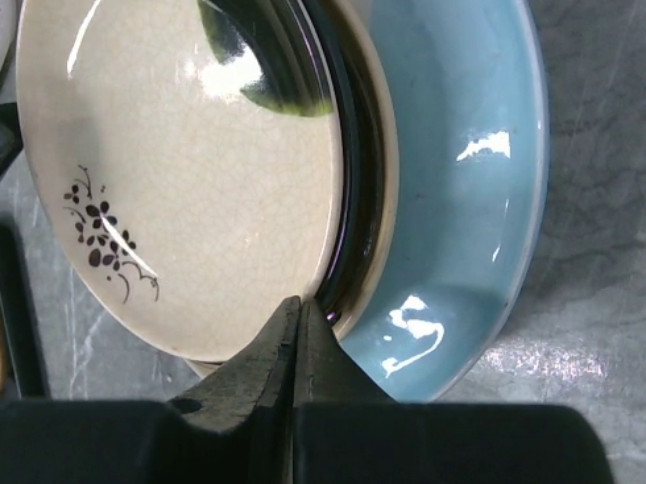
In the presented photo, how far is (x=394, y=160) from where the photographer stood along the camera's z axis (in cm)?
13.3

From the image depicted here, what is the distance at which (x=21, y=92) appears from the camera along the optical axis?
0.659ft

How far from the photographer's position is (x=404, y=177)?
0.517 ft

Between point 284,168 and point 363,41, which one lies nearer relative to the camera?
point 363,41

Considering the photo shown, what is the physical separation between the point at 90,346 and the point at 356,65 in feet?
1.260

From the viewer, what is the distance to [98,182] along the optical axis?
21.0 cm

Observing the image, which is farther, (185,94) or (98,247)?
(98,247)

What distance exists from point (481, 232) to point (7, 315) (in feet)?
1.641

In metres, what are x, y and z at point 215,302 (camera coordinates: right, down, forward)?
(-0.038, 0.022, 0.185)

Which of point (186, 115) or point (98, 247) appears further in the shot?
point (98, 247)

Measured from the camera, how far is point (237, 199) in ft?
0.563

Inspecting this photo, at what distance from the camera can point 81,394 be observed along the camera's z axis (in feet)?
1.508

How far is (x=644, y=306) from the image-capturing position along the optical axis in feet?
0.526

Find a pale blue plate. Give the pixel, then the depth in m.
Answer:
(468, 131), 0.140 m

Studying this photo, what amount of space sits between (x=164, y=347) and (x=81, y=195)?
0.073 meters

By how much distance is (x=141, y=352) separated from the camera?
0.374 meters

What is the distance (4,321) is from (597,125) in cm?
52.6

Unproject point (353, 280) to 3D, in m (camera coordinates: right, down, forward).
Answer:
(0.009, 0.011, 0.144)
